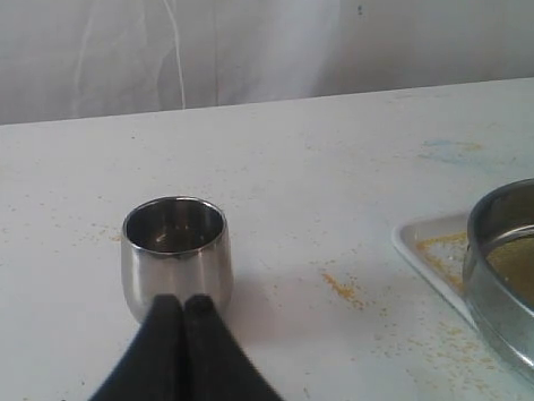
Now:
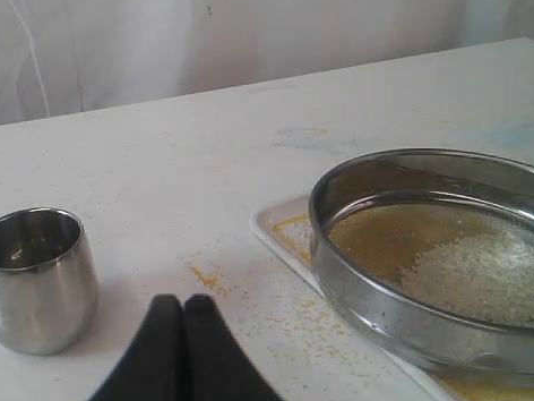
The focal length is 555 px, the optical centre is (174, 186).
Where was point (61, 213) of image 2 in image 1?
[206, 205]
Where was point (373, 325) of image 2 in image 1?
out of view
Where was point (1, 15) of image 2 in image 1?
[152, 7]
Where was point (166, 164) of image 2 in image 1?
[302, 166]
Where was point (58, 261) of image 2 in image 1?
[200, 250]
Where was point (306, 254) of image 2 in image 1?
[454, 278]
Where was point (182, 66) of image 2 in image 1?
[324, 66]
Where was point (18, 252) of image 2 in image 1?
[162, 236]
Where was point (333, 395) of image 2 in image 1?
out of view
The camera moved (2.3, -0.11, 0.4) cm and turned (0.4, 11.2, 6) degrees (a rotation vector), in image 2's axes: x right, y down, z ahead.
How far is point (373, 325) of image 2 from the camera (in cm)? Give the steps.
Match in image 1: out of view, so can't triangulate
Depth by eye ~ 33.0 cm
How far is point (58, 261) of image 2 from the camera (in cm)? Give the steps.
Match in image 1: (200, 250)
Lens distortion: small
Without the rotation = (200, 250) rotated by (-0.4, -11.2, -6) degrees = (98, 257)
Shift in x = 98 - 58 = 40 px
Pixels from centre = 98 - 174 = -76 px
Depth = (focal length * move right - pixels from centre * move ahead) / shift = (555 * 2.3 - (-76) * 0.4) / 40 = (1276.5 - (-30.4)) / 40 = 1306.9 / 40 = 32.7 cm
